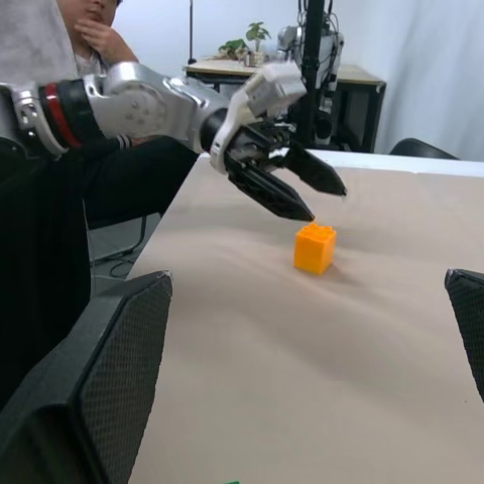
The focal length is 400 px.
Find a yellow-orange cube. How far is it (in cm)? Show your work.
Location: (314, 241)
Edges: (310, 271), (317, 225)
Size in pixels = sqrt((317 - 310)**2 + (271 - 225)**2) = 47 px
Physical size ~ 4.4 cm
Depth = focal length * physical size / size in pixels = 400 * 4.4 / 47 = 37.4 cm
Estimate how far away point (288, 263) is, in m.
0.391
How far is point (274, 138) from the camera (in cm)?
36.4
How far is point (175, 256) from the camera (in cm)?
38.8
